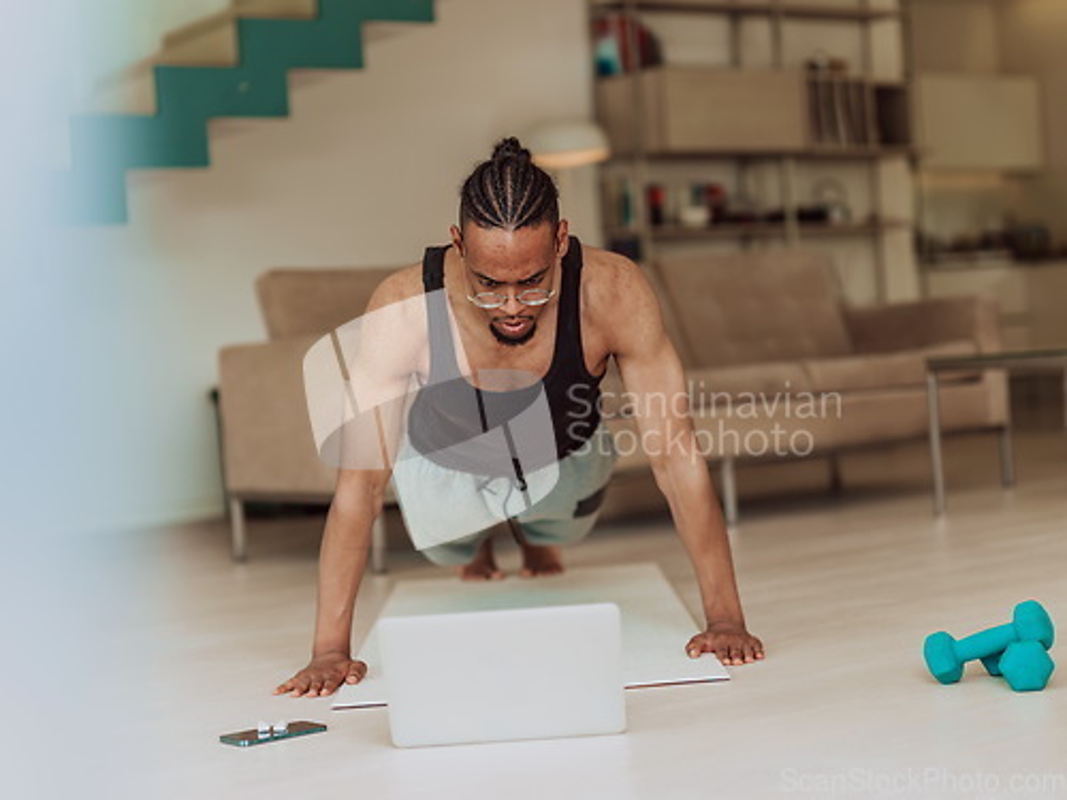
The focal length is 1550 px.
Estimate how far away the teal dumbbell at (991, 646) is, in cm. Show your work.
Endpoints: (931, 675), (1055, 632)
Actual size ≈ 18.3 cm
Size in the image = √((1055 - 931)² + (675 - 632)²) = 131 px
Depth = focal length · actual size / size in the image = 1550 · 18.3 / 131 = 216.5 cm
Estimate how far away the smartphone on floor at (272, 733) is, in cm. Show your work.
Endpoints: (220, 743), (323, 723)
Actual size ≈ 14.2 cm
Size in the image = √((323 - 220)² + (743 - 723)²) = 105 px
Depth = focal length · actual size / size in the image = 1550 · 14.2 / 105 = 209.6 cm
